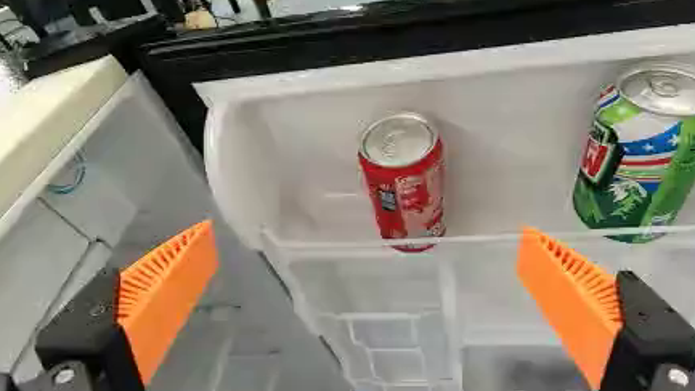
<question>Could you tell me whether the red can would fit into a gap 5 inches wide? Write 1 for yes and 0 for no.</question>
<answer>1</answer>
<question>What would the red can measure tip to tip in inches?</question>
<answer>3.6 inches</answer>
